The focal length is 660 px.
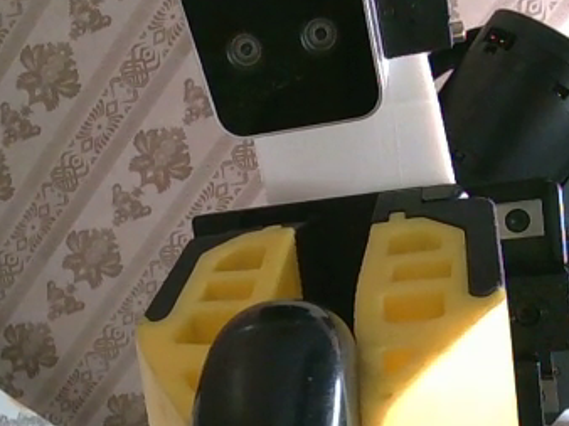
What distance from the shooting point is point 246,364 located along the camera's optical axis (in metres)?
0.08

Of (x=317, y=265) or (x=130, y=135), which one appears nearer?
(x=317, y=265)

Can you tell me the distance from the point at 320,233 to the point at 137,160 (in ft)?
1.86

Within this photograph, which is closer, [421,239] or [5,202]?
[421,239]

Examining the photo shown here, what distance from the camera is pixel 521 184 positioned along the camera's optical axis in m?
0.17

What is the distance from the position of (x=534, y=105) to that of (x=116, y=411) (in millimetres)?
660

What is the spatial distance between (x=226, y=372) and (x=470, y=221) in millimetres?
70

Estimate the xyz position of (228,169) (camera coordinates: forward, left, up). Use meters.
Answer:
(0.698, 0.059, 0.045)

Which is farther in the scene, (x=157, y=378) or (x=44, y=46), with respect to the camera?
(x=44, y=46)

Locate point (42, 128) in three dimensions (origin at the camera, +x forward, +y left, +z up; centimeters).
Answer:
(69.8, 25.2, 8.7)

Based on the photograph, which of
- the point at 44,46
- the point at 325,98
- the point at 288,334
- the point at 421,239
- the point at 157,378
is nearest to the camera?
the point at 288,334

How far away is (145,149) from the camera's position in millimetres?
698

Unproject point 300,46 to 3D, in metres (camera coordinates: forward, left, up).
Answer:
(0.152, -0.004, 0.037)

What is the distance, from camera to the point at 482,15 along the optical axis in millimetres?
665

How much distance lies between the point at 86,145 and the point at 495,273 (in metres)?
0.64

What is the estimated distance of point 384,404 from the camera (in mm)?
88

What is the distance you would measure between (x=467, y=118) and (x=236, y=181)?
49.0cm

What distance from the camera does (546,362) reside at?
0.519ft

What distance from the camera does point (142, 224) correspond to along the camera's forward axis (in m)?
0.71

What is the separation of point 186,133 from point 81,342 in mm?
265

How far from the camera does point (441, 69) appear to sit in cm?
23.8

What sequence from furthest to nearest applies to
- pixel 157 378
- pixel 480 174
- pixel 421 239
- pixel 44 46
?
1. pixel 44 46
2. pixel 480 174
3. pixel 421 239
4. pixel 157 378

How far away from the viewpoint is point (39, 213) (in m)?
0.71
